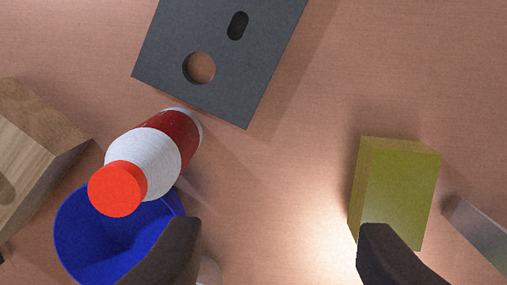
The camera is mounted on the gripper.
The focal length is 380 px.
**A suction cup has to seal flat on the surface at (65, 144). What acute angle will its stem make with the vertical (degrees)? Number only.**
90

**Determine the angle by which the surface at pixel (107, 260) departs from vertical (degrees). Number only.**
16

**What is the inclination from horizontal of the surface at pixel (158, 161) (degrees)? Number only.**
69

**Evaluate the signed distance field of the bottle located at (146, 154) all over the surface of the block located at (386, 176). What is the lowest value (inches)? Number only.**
6

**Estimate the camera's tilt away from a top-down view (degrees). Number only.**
14

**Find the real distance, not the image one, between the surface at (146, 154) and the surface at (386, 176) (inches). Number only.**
8

